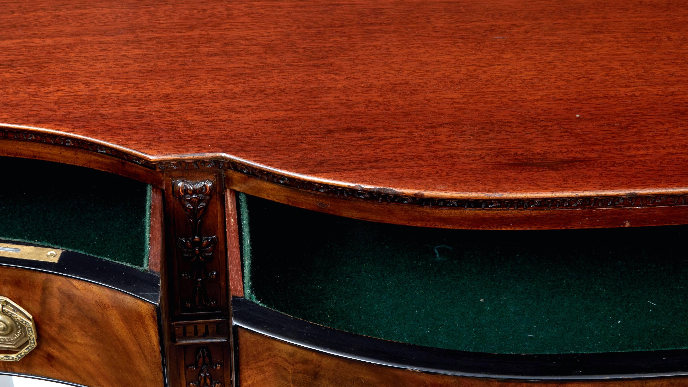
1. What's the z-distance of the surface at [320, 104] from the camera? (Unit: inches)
about 34.8 in
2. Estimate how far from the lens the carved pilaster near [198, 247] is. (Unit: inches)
about 35.1 in
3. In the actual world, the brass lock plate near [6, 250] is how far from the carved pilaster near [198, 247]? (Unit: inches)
about 5.0 in
